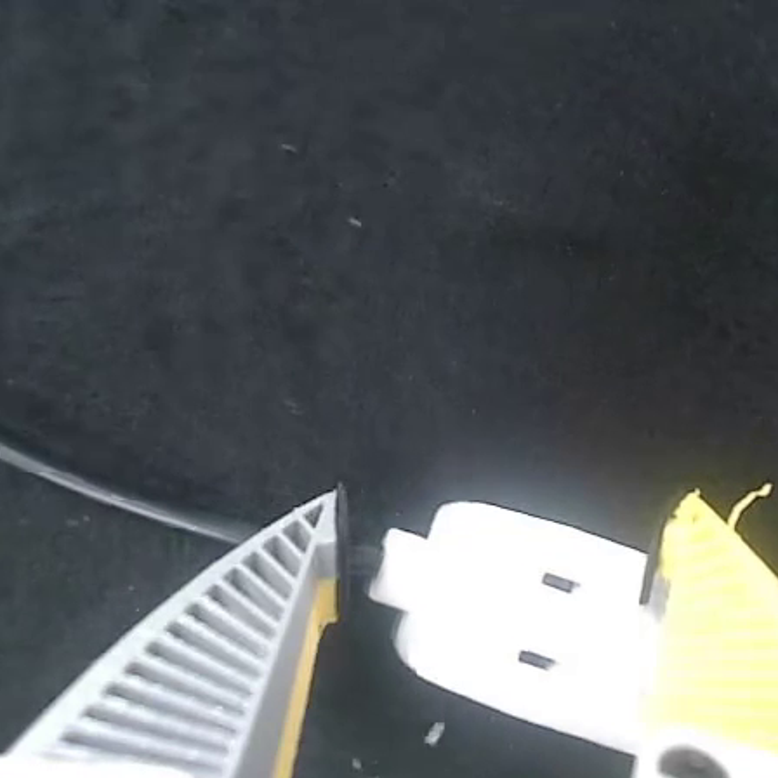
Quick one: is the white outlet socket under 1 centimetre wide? No.
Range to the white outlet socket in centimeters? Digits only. 12.8
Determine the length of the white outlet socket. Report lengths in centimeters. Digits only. 4.3
